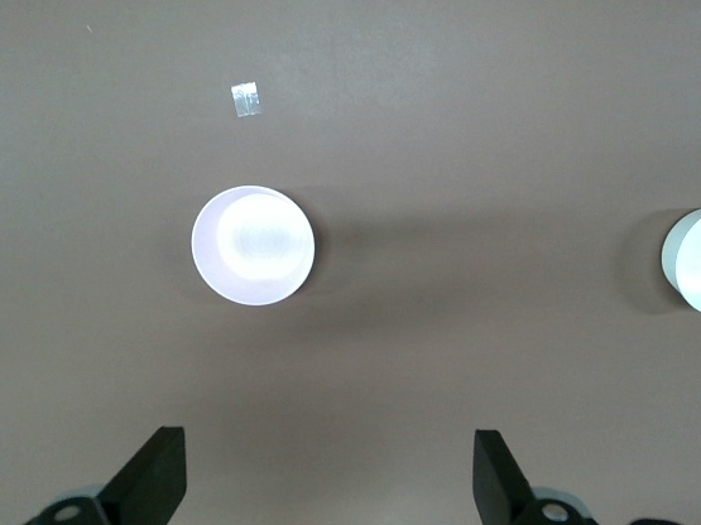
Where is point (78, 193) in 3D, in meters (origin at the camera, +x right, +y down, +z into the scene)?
(-0.280, -0.071, 0.507)

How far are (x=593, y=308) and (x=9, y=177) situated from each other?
0.633 metres

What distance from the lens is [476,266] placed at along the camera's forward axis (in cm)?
52.3

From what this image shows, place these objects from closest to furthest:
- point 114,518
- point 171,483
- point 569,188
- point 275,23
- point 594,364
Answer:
point 114,518
point 171,483
point 275,23
point 569,188
point 594,364

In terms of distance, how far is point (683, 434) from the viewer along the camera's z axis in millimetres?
572

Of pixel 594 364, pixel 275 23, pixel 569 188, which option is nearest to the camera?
pixel 275 23

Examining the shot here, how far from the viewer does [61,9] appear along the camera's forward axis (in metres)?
0.459

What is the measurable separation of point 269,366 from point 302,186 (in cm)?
20.7

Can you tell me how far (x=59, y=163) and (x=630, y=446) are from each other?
2.336ft

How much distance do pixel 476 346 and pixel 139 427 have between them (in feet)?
1.318

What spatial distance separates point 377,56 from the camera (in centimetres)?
46.8

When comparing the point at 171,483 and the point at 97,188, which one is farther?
the point at 97,188

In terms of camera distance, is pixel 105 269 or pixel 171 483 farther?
pixel 105 269

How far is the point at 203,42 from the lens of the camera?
0.466 metres

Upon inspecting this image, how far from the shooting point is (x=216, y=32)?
0.463 meters

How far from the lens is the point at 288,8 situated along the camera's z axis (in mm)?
457

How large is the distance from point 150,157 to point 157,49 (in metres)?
0.103

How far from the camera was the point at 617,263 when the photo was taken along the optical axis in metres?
0.520

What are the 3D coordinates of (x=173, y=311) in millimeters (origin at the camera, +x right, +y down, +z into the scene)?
(-193, 53, 540)

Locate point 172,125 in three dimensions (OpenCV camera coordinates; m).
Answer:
(-0.177, -0.136, 0.487)

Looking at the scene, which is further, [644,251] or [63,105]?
[644,251]

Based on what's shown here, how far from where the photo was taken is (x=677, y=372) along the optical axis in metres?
0.552

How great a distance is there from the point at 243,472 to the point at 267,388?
11.7cm
